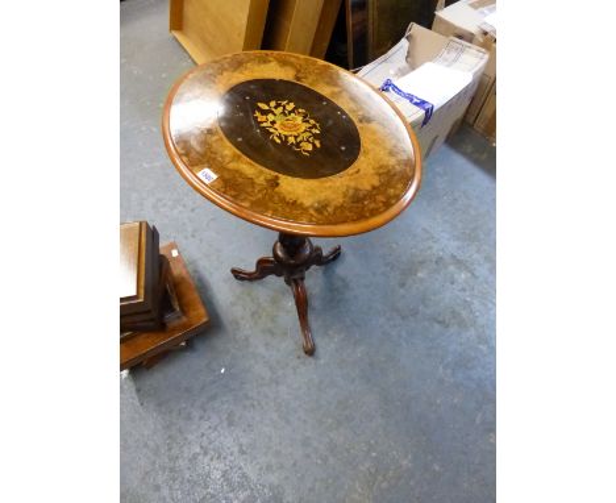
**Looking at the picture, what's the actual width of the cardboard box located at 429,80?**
~1.4 feet

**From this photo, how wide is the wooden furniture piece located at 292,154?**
~1.8 feet

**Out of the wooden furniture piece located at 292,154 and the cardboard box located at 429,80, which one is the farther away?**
The cardboard box

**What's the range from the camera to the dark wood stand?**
~4.8 feet

